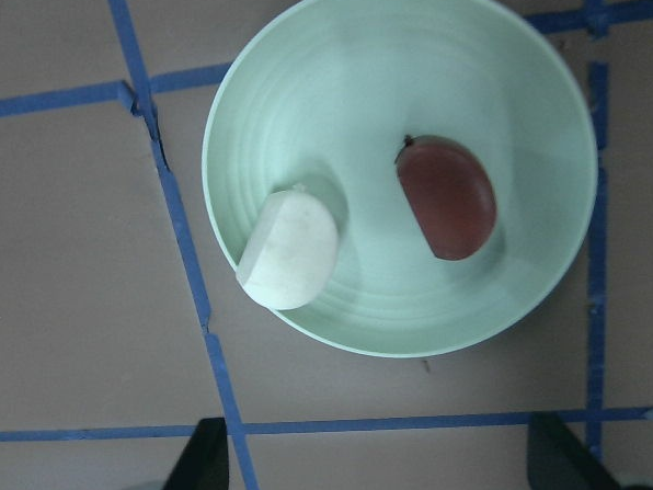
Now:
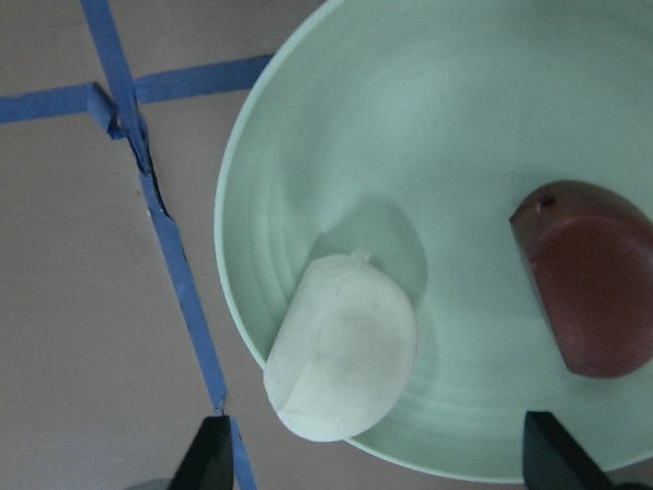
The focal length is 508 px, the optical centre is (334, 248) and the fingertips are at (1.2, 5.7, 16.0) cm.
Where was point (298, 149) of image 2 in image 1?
[256, 119]
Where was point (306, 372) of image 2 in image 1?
[261, 255]
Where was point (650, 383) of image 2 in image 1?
[498, 276]
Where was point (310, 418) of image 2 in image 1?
[265, 288]
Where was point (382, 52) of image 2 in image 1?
[307, 57]
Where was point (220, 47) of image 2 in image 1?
[206, 57]
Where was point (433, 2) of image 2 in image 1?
[335, 26]
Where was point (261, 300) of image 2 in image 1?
[234, 226]
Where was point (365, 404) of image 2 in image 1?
[302, 282]
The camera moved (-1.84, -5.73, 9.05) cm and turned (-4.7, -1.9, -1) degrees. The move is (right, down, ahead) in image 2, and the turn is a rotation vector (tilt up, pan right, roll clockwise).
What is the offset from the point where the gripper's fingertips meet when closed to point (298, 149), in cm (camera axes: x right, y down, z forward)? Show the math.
In image 1: (256, 119)
Lens distortion: small
Without the rotation = (256, 119) rotated by (4.7, 1.9, 1) degrees = (274, 73)
Disparity in y = 73 - 149 = -76 px
Pixels from centre = 73 - 248 = -175 px
Depth = (focal length × move down - pixels from centre × move ahead) / disparity = (508 × (-5.73) - (-175) × 9.05) / (-76) = (-2910.84 - (-1583.75)) / (-76) = -1327.09 / (-76) = 17.5 cm
Right of the camera = (x - centre x) × depth / focal length = (298 - 334) × 17.5 / 508 = -1.2 cm
Down from the camera = (y - centre y) × depth / focal length = (149 - 248) × 17.5 / 508 = -3.4 cm
Offset = (right, down, depth) - fingertips = (-1.2, -3.4, 17.5) - (1.2, 5.7, 16.0) = (-2.4, -9.1, 1.5) cm
Would closing now pinch that exact spot? no
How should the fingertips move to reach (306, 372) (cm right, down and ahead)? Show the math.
In image 1: (261, 255)
Lens distortion: small
Without the rotation = (261, 255) rotated by (4.7, 1.9, 1) degrees = (278, 212)
Disparity in y = 212 - 372 = -160 px
Pixels from centre = 212 - 248 = -36 px
Depth = (focal length × move down - pixels from centre × move ahead) / disparity = (508 × (-5.73) - (-36) × 9.05) / (-160) = (-2910.84 - (-325.8)) / (-160) = -2585.04 / (-160) = 16.2 cm
Right of the camera = (x - centre x) × depth / focal length = (306 - 334) × 16.2 / 508 = -0.9 cm
Down from the camera = (y - centre y) × depth / focal length = (372 - 248) × 16.2 / 508 = 4.0 cm
Offset = (right, down, depth) - fingertips = (-0.9, 4.0, 16.2) - (1.2, 5.7, 16.0) = (-2.1, -1.7, 0.2) cm
Would closing now pinch that exact spot? no
